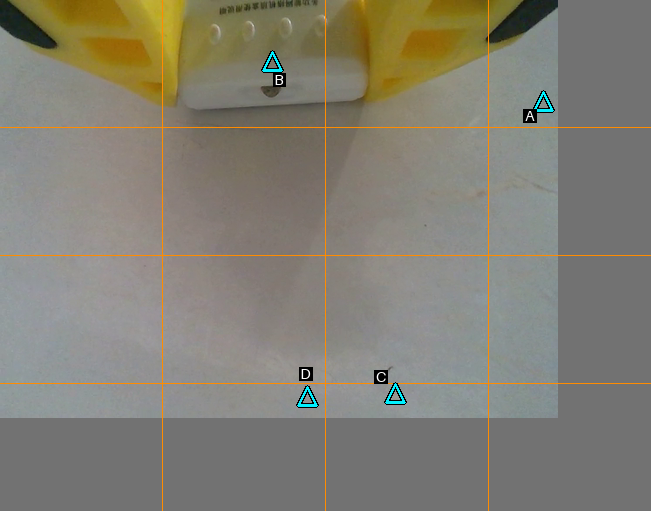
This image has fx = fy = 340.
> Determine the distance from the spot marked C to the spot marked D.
Around 19 mm
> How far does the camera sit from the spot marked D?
Around 74 mm
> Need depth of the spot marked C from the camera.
Around 72 mm
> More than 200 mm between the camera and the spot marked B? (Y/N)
N
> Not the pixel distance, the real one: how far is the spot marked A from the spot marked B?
Around 70 mm
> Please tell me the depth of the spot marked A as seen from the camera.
Around 87 mm
